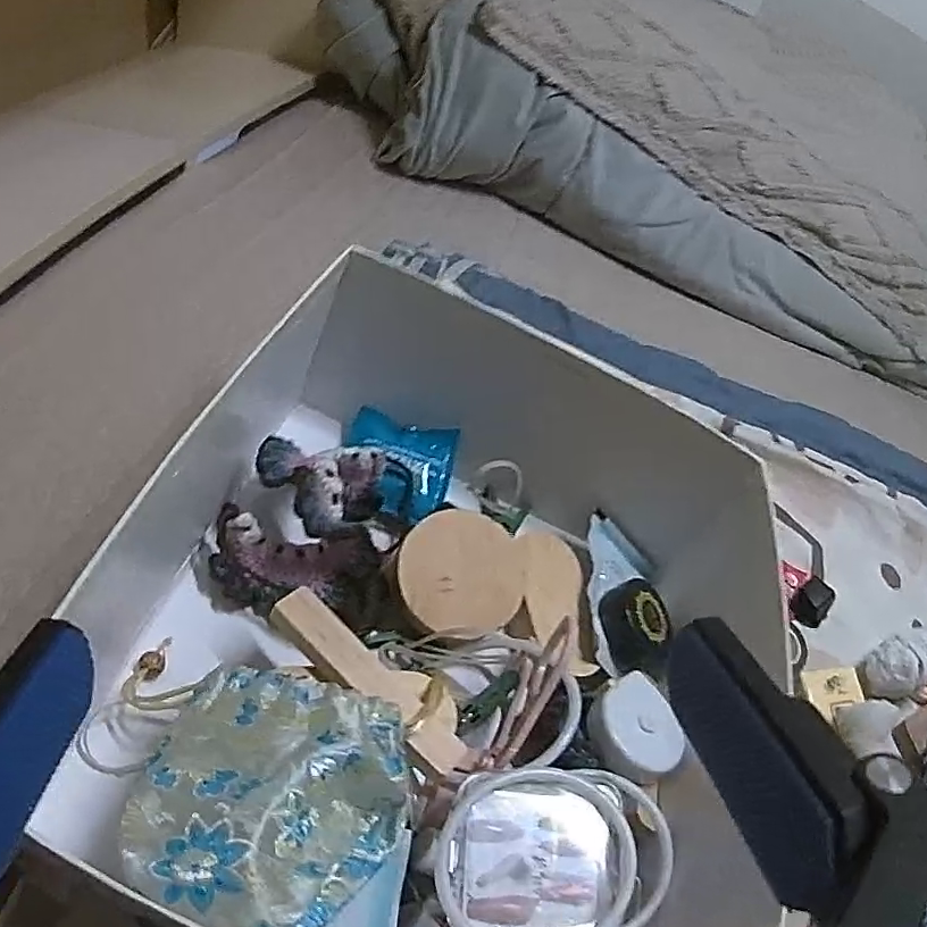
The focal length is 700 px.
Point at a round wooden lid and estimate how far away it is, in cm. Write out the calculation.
Pixel: (459, 570)
Endpoints: (460, 509), (460, 631)
Apparent size = 631 − 509 = 122 px
True size ≈ 6.0 cm
Depth = focal length × true size ÷ apparent size = 700 × 6.0 ÷ 122 = 34.4 cm
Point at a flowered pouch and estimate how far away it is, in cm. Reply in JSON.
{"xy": [269, 801], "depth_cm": 18.5}
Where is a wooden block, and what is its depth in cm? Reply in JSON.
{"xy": [339, 657], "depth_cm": 26.3}
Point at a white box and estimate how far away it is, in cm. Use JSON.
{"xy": [370, 334], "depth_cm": 38.0}
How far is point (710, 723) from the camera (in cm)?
8.9
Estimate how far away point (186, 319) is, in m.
0.48
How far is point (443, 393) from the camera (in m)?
0.39
